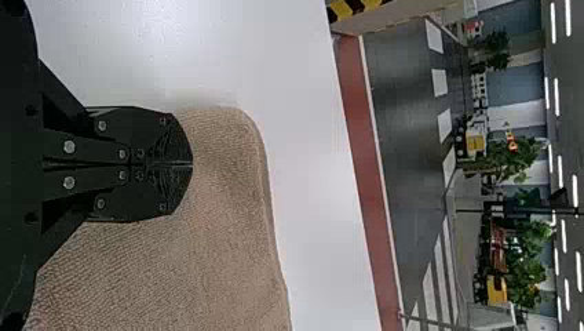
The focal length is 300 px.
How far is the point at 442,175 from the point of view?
5948 millimetres

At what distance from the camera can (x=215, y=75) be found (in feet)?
0.854

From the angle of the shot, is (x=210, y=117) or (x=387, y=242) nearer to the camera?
(x=210, y=117)

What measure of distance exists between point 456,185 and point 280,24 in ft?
24.783

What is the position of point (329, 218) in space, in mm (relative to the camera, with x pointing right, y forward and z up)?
(50, 399, -72)

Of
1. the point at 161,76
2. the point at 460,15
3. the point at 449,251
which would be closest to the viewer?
the point at 161,76

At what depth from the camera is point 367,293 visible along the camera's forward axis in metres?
0.472

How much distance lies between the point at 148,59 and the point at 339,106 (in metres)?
0.287

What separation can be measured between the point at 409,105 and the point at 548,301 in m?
10.815

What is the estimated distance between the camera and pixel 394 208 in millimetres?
3287

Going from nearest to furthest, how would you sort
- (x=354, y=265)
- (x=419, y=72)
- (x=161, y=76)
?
(x=161, y=76) < (x=354, y=265) < (x=419, y=72)

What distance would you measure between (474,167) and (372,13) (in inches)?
275.25

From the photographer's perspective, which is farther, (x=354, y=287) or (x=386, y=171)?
(x=386, y=171)

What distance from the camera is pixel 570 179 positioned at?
8.514 meters

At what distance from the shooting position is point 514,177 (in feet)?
24.428

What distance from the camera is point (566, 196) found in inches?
200.99

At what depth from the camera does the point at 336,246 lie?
16.10 inches

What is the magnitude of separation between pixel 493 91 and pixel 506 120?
1.308 meters

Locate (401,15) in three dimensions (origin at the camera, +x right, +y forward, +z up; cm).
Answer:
(80.9, 219.1, 109.7)

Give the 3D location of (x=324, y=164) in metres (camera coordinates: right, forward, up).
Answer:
(0.043, 0.398, -0.001)

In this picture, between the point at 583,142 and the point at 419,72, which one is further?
the point at 583,142

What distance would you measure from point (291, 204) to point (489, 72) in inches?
591.35

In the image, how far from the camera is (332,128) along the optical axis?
421mm
